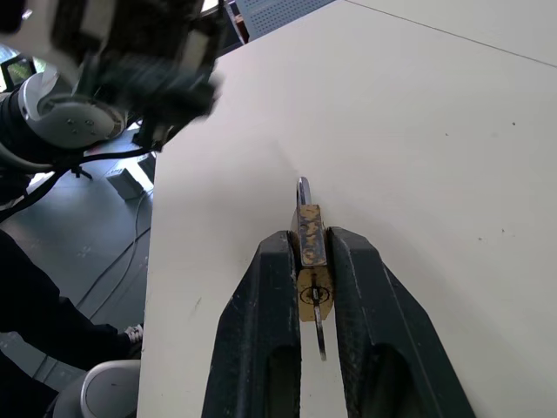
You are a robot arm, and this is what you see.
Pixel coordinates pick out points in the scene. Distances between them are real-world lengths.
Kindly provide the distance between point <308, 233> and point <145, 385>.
17.7 cm
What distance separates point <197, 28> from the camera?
14.0 cm
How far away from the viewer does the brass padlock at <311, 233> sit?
8.9 cm
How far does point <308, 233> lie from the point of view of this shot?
8.9 cm
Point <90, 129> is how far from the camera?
23.3 cm
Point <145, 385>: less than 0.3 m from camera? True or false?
true
